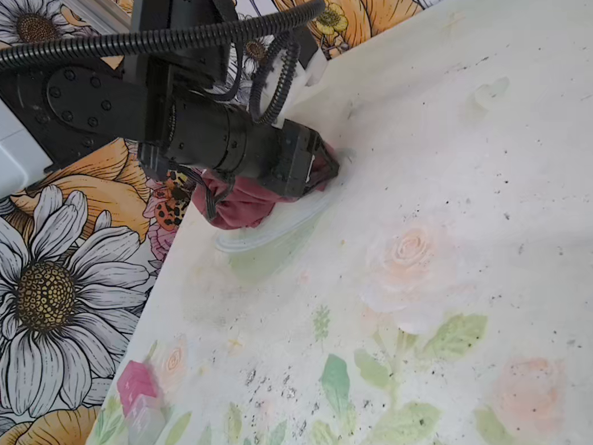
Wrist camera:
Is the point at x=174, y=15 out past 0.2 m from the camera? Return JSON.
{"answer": true}
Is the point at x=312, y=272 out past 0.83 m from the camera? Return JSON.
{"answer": false}
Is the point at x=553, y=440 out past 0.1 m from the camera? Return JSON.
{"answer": true}
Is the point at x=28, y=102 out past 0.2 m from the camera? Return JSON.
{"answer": true}
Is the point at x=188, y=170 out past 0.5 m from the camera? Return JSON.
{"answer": false}
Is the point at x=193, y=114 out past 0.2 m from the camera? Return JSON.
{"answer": true}
